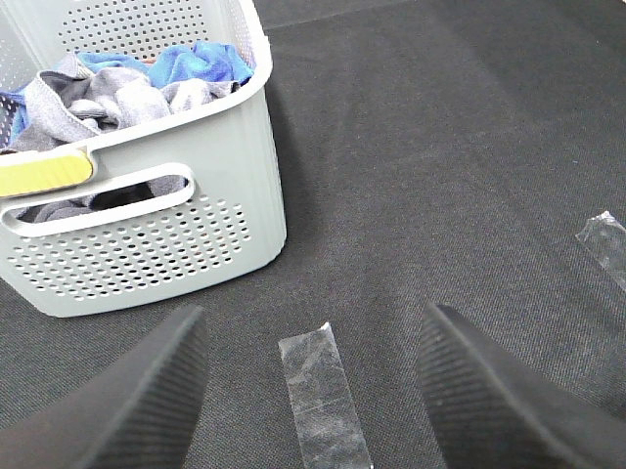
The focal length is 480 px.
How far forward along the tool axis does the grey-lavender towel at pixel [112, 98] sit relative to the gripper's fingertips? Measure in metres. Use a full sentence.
Ignoring sideways offset, the grey-lavender towel at pixel [112, 98] is ahead of the fingertips along the approach axis by 0.344 metres.
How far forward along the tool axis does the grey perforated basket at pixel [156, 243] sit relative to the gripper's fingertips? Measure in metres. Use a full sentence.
Ignoring sideways offset, the grey perforated basket at pixel [156, 243] is ahead of the fingertips along the approach axis by 0.226 metres.
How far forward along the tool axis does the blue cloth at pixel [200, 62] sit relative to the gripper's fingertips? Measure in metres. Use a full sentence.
Ignoring sideways offset, the blue cloth at pixel [200, 62] is ahead of the fingertips along the approach axis by 0.423 metres.
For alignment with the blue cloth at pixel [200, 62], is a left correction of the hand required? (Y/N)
Y
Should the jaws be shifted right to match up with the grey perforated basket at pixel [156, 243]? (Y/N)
N
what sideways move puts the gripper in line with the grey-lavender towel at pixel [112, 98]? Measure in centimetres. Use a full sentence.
To line the gripper up with the grey-lavender towel at pixel [112, 98], it needs to move 17.2 centimetres to the left.
